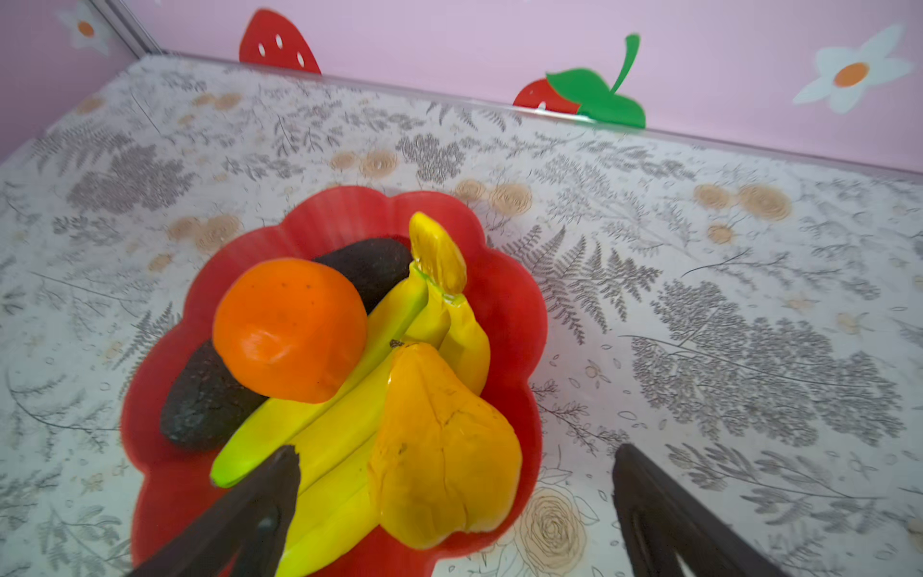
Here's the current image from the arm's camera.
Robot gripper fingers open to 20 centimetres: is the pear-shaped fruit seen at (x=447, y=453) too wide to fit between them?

No.

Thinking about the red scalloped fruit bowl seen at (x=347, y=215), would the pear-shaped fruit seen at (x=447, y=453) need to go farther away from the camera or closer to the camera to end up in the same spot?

farther

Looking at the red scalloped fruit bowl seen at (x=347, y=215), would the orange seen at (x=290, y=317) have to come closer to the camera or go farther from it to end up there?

farther

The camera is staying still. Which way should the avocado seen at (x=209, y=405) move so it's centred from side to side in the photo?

right

